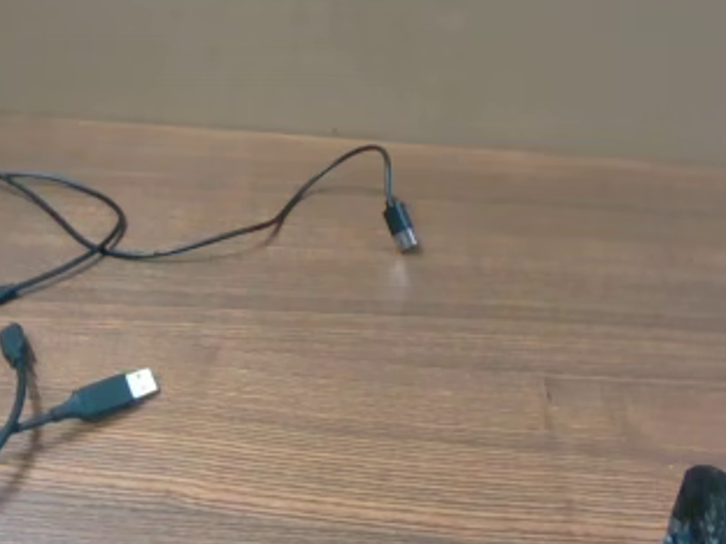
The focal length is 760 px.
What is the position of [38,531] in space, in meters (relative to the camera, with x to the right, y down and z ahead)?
(-0.124, 0.099, 0.286)

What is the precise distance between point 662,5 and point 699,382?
304 mm

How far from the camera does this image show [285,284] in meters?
0.436

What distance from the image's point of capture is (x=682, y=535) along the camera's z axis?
98mm

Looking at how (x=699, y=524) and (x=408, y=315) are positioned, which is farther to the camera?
(x=408, y=315)

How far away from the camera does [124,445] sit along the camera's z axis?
0.325 meters

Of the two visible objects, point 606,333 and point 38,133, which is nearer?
point 606,333

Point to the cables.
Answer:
(15, 347)

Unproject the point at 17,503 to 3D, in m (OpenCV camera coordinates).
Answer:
(-0.137, 0.091, 0.295)

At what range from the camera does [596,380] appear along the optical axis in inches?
15.21

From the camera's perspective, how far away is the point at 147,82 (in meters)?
0.605

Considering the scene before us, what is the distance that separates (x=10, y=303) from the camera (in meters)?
0.402

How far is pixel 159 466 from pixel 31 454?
0.055 m

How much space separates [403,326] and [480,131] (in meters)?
0.260

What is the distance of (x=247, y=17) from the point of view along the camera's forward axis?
0.573m

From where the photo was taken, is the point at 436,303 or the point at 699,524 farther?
the point at 436,303

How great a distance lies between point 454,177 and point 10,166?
12.97 inches

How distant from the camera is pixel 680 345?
1.363 ft
